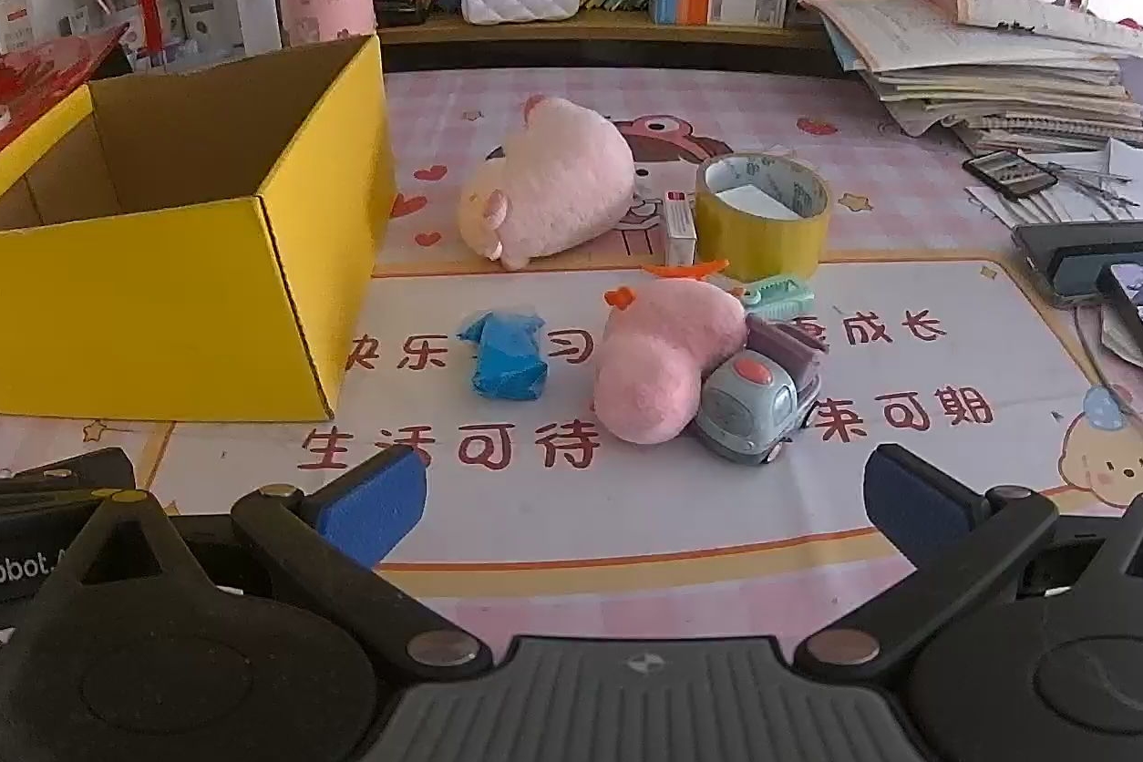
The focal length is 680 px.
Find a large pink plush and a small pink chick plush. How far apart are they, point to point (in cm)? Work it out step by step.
Large pink plush: at (548, 180), depth ~ 36.7 cm
Small pink chick plush: at (661, 364), depth ~ 27.2 cm
Offset in the image plane ~ 10.6 cm
Depth offset = 36.7 - 27.2 = 9.5 cm
Total distance = sqrt(offset in the image plane**2 + depth offset**2) = sqrt(10.6**2 + 9.5**2) = 14.2 cm
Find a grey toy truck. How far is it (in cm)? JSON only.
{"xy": [757, 400], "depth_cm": 26.9}
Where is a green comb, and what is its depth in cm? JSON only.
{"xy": [779, 292], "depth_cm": 36.9}
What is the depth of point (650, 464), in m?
0.286
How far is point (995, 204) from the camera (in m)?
0.494
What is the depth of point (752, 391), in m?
0.270
